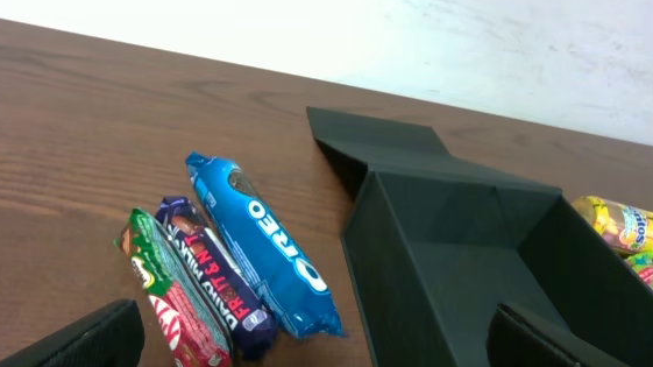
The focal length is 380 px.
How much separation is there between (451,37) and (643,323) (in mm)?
485

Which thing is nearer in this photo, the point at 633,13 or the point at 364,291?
the point at 364,291

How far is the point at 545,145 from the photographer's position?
2.233 ft

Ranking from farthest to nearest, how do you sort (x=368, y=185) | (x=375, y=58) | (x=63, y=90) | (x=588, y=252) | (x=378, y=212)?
(x=375, y=58)
(x=63, y=90)
(x=588, y=252)
(x=368, y=185)
(x=378, y=212)

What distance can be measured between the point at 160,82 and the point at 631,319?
20.97 inches

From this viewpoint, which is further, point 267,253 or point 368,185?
point 368,185

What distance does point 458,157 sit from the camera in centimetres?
54.1

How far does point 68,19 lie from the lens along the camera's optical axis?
506 mm

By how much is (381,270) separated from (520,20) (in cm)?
56.1

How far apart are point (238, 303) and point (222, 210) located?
0.075 meters

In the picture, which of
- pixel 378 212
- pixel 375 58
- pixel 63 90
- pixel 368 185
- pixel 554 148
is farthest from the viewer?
pixel 554 148

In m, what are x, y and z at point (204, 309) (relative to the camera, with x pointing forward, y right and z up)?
(0.228, -0.075, -0.077)

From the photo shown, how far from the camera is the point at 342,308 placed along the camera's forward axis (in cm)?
29.0

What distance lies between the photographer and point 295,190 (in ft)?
1.259

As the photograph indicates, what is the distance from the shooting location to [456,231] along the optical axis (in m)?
0.372

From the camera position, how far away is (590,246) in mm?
326

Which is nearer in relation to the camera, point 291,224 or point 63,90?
point 291,224

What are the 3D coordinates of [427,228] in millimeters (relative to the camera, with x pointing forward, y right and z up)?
(365, 96, -44)

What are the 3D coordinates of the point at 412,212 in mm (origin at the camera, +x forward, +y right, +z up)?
(343, 77, -26)

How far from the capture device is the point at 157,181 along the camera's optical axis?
1.109ft

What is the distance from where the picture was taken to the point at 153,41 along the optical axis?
0.545 metres

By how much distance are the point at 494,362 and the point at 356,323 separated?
0.199 m

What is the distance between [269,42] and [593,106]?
64.9cm
